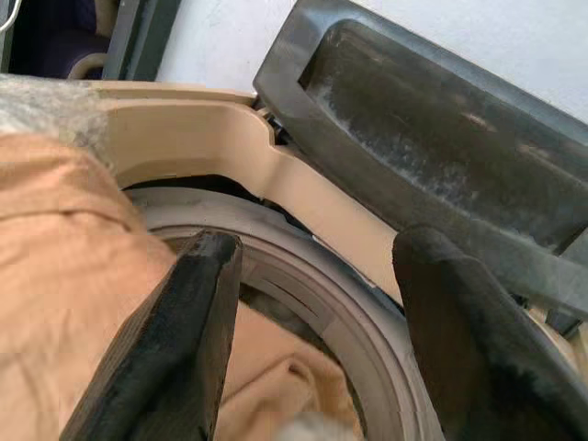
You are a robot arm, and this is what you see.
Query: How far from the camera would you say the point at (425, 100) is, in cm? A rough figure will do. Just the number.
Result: 39
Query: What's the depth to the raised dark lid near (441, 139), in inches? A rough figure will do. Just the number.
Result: 15
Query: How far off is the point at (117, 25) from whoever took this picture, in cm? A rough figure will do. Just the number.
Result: 71
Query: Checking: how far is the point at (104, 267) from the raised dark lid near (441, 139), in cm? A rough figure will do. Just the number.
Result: 35
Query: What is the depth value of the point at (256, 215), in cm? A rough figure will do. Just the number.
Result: 48
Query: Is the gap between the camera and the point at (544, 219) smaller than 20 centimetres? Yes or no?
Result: No
